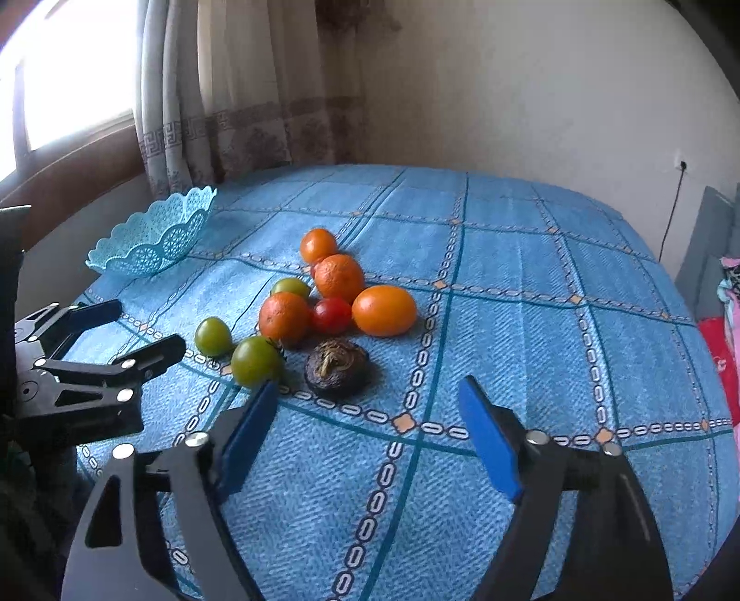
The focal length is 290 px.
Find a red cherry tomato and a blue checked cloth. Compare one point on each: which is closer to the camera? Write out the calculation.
Red cherry tomato: at (332, 314), depth ≈ 19.2 cm
Blue checked cloth: at (540, 295), depth ≈ 21.3 cm
Depths: 19.2 < 21.3
Closer: red cherry tomato
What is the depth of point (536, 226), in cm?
30.2
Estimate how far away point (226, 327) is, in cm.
19.2
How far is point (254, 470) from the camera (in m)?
0.127
